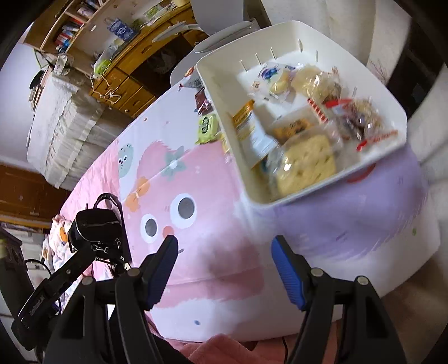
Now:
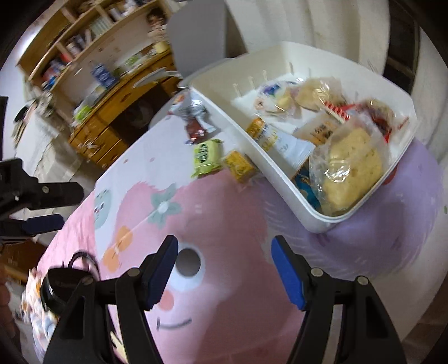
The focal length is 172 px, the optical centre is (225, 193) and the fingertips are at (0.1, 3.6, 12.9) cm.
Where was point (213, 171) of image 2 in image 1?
[211, 141]
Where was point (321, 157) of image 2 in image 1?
[275, 157]
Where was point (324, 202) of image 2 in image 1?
[275, 190]
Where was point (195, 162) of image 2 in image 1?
[199, 132]
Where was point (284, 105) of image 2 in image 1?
[278, 90]
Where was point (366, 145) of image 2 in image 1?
[322, 152]
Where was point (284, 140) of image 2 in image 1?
[256, 132]
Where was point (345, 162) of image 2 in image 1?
[294, 164]
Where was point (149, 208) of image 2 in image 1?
[163, 164]
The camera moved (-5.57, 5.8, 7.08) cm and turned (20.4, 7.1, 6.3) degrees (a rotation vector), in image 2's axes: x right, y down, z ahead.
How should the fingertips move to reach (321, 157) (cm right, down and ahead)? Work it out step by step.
Match in image 1: (275, 157)
Lens distortion: too large to triangulate
Estimated depth ≈ 15.0 cm
Right of the camera ≈ 9.7 cm
Down from the camera ≈ -3.5 cm
Offset = (right, down, depth) − fingertips = (9.7, -3.5, 15.0) − (0.1, 3.6, 12.9) = (9.6, -7.1, 2.1) cm
Between the fingers? no
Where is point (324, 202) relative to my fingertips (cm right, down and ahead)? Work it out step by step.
Match in image 1: (275, 190)
Lens distortion: too large to triangulate
Estimated depth ≈ 14.2 cm
Right of the camera ≈ 9.3 cm
Down from the camera ≈ 0.9 cm
Offset = (right, down, depth) − fingertips = (9.3, 0.9, 14.2) − (0.1, 3.6, 12.9) = (9.2, -2.7, 1.3) cm
Between the fingers? no
